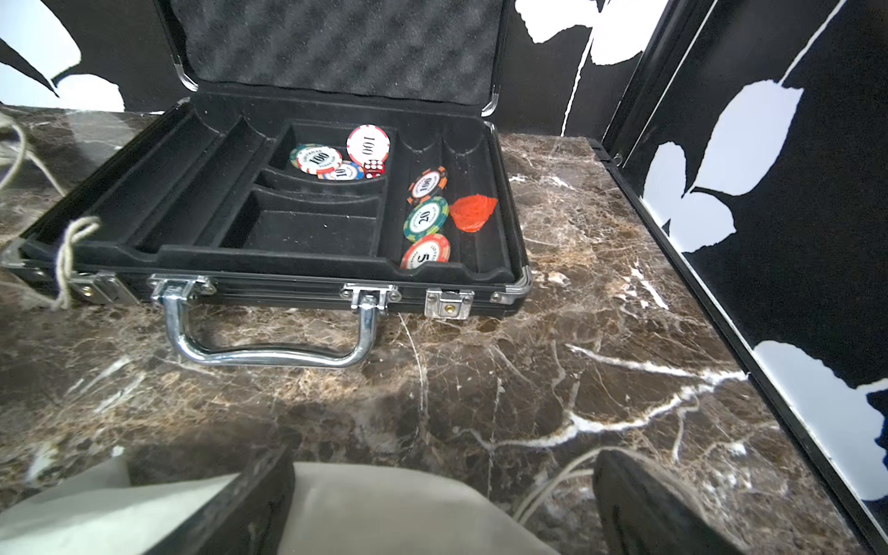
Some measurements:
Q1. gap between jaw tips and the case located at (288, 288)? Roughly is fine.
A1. Roughly 13 centimeters.

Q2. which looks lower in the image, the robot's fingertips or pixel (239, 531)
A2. Pixel (239, 531).

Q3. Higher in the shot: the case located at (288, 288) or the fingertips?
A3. The case located at (288, 288).

